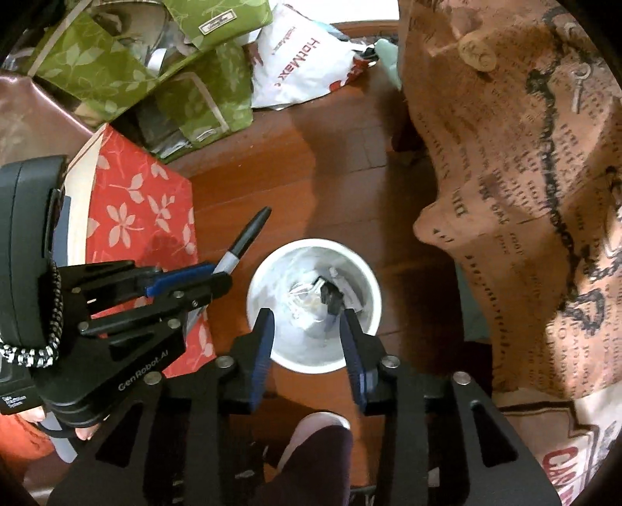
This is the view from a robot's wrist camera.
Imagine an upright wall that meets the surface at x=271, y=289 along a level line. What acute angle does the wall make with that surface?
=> ~2°
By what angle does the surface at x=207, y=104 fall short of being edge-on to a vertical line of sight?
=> ~5°
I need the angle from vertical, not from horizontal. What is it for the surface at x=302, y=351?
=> ~2°
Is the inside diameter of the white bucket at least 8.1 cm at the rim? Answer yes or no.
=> yes
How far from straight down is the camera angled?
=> ~14°
